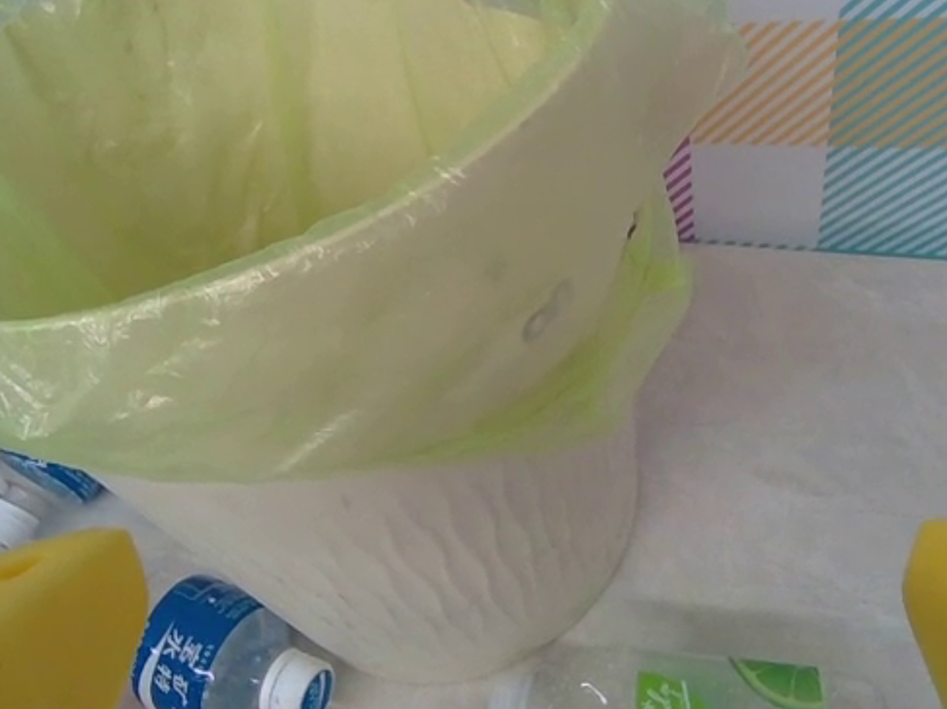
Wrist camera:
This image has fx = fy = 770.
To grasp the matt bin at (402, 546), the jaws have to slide left.
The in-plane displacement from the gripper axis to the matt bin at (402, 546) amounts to 0.039 m to the left and 0.127 m down.
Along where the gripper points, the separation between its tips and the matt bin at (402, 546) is 0.126 m.
